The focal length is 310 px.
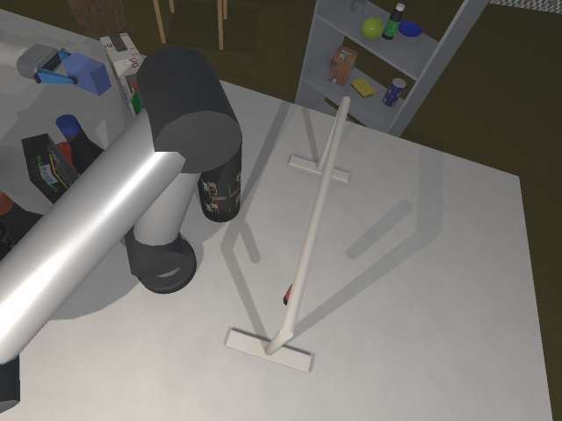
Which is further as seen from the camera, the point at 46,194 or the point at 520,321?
the point at 520,321

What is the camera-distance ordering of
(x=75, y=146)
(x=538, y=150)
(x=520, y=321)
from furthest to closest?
(x=538, y=150)
(x=520, y=321)
(x=75, y=146)

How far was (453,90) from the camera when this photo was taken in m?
2.211

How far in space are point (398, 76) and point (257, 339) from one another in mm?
2221

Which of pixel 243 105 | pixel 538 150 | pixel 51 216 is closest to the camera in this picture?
pixel 51 216

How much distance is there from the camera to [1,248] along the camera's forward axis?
47.9cm

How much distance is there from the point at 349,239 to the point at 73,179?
1.922 feet

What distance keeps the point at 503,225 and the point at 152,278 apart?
2.802ft

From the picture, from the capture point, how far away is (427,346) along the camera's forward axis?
2.021 feet

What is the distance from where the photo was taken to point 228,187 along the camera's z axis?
1.908 ft

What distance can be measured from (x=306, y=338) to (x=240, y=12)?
2522mm

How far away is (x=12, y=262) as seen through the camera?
26.6 cm

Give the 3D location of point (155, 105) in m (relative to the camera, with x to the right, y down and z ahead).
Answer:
(-0.114, -0.095, 0.278)

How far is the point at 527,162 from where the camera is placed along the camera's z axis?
6.336 ft

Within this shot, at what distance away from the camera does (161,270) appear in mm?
513

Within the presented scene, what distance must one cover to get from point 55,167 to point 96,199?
315mm

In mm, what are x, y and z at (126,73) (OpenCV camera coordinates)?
(-357, -319, 710)

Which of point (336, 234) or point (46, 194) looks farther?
point (336, 234)

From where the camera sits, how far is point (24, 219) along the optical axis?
0.449m

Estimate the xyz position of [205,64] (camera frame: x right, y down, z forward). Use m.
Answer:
(-0.077, -0.148, 0.310)

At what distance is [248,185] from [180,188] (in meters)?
0.389

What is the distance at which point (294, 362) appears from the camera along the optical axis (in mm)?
558

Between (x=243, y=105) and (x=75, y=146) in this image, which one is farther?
(x=243, y=105)
